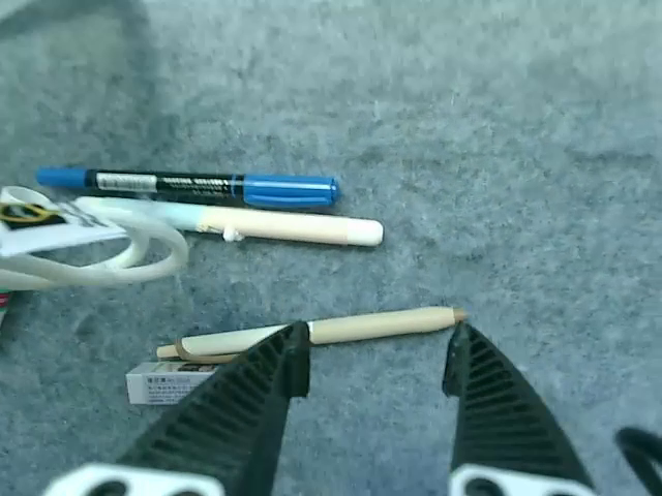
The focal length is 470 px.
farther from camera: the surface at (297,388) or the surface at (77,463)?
It would be the surface at (77,463).
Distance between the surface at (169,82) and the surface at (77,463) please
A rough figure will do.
roughly 20 cm
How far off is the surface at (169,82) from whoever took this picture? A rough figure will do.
Roughly 21 cm from the viewpoint.
